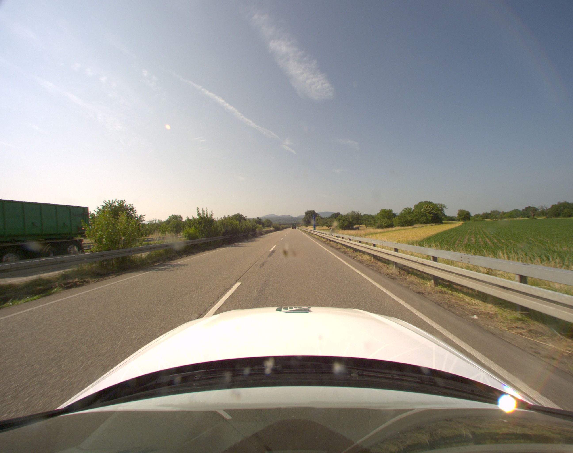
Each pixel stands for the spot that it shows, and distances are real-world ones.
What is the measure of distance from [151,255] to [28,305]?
673 cm

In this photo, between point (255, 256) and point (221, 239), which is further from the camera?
point (221, 239)

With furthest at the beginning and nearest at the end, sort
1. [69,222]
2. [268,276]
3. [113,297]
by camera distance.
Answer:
[69,222] > [268,276] > [113,297]

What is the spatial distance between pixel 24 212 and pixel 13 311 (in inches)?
431

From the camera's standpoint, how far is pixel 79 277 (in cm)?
698

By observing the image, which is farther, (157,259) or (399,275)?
(157,259)

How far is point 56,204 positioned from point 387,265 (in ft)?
59.0

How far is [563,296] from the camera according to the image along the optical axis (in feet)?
8.11

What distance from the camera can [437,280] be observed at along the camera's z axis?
17.1ft

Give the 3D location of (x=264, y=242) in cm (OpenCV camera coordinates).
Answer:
(-254, 168, 2120)

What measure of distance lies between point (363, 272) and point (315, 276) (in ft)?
5.50

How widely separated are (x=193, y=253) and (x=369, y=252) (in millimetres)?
11362

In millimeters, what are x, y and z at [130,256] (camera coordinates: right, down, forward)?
(-6994, 1359, 9358)

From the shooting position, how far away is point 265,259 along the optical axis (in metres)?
9.88

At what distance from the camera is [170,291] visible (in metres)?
5.19

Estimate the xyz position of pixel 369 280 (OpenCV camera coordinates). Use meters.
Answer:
(2.19, 1.52, 5.98)

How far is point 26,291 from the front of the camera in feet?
18.6

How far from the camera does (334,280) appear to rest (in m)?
6.01

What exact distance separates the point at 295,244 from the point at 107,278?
12767 millimetres

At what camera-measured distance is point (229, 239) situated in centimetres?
2337

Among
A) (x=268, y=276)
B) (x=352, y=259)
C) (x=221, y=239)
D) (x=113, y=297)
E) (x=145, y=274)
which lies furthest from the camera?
(x=221, y=239)

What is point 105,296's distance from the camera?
4.83 m

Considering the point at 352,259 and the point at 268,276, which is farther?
the point at 352,259
